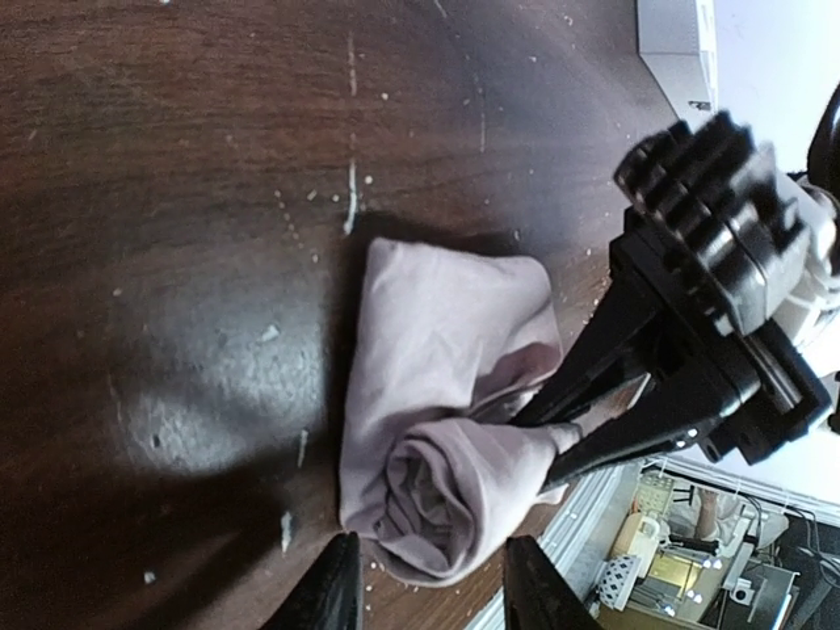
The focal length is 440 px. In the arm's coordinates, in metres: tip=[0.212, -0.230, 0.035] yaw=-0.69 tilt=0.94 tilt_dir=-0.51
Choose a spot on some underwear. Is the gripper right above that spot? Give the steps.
Underwear: at (446, 330)
Going straight down, the gripper lands at: (391, 529)
Offset right in the image ≈ 0.032 m
Offset up in the image ≈ 0.043 m
Image right, in the arm's axes = (cos(yaw), sin(yaw)) = (cos(-0.69), sin(-0.69)) = (0.771, -0.637)
Image up, in the arm's axes = (-sin(yaw), cos(yaw)) = (0.637, 0.771)
Move = offset right * image right + offset up * image up = 0.032 * (0.771, -0.637) + 0.043 * (0.637, 0.771) = (0.052, 0.013) m
Target = tip + move = (0.212, -0.230) + (0.052, 0.013) = (0.264, -0.217) m
Distance to move = sqrt(0.052^2 + 0.013^2) = 0.054 m
Lined up (within 0.02 m)? 0.054 >= 0.02, so no
